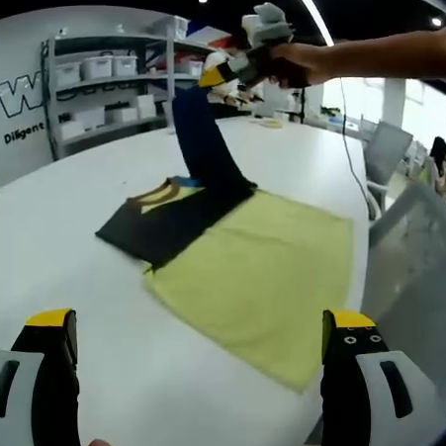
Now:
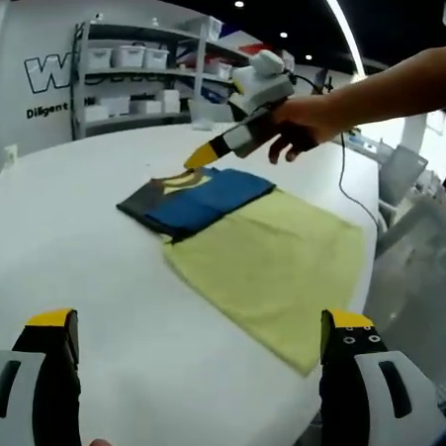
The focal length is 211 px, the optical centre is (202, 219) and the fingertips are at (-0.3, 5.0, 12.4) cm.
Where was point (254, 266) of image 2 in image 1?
[239, 283]
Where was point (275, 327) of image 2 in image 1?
[266, 349]
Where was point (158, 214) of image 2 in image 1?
[137, 237]
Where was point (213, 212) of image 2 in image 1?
[193, 227]
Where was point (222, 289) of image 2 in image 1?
[208, 314]
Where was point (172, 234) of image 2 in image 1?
[152, 260]
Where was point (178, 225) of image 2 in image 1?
[158, 248]
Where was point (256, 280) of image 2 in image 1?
[242, 299]
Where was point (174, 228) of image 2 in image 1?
[154, 252]
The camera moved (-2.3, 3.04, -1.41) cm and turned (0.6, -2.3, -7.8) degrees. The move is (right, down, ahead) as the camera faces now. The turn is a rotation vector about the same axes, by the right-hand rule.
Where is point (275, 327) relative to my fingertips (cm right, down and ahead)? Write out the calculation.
Same point in image 1: (266, 349)
Lens distortion: too large to triangulate
Depth by eye: about 19.8 cm
Right of the camera: about 7.9 cm
Down from the camera: about 11.8 cm
From the fingertips = (right, down, depth) - fingertips = (7.9, 11.8, 19.8) - (-0.3, 5.0, 12.4) = (8.2, 6.8, 7.4) cm
Between the fingers? no
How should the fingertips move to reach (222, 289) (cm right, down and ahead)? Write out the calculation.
Same point in image 1: (208, 314)
Lens distortion: too large to triangulate
Depth by eye: about 24.0 cm
Right of the camera: about 2.3 cm
Down from the camera: about 8.3 cm
From the fingertips = (right, down, depth) - fingertips = (2.3, 8.3, 24.0) - (-0.3, 5.0, 12.4) = (2.6, 3.3, 11.6) cm
Between the fingers? no
